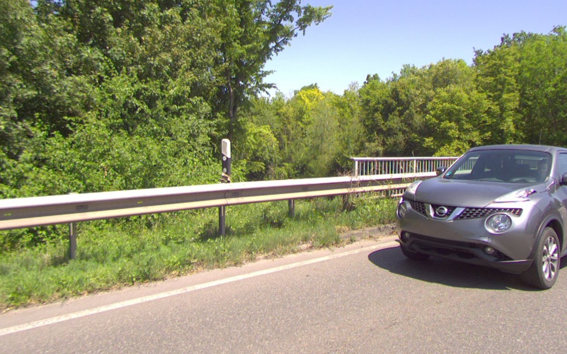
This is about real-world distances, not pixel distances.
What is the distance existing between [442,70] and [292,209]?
143 feet

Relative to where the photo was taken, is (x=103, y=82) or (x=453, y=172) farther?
(x=103, y=82)

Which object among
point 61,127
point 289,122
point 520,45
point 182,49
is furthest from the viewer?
point 289,122

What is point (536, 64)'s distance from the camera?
1652 inches

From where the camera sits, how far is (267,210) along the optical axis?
264 inches

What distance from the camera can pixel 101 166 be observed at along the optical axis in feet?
25.9

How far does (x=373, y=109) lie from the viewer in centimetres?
5226

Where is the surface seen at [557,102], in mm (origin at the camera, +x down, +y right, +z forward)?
(-7587, 29028, 45421)

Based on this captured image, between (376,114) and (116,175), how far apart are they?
4452cm

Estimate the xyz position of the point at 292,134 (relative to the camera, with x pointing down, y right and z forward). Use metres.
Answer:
(-6.23, 1.40, 63.60)

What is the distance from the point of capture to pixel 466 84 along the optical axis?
42.0 meters

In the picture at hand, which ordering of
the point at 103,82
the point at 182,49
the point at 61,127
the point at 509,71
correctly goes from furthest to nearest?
the point at 509,71 > the point at 182,49 > the point at 61,127 > the point at 103,82

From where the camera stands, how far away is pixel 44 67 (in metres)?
6.88

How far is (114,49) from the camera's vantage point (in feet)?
25.8

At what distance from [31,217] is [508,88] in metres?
48.6

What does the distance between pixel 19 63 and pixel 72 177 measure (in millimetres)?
2343

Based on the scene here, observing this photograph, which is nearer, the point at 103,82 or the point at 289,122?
the point at 103,82

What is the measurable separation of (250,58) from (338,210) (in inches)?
395

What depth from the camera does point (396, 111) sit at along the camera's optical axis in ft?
156

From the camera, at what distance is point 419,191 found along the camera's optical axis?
560 centimetres

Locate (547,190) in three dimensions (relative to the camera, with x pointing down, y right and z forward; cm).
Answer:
(15, 331, 543)

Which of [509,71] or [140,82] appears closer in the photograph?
[140,82]

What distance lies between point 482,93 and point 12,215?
43078 millimetres
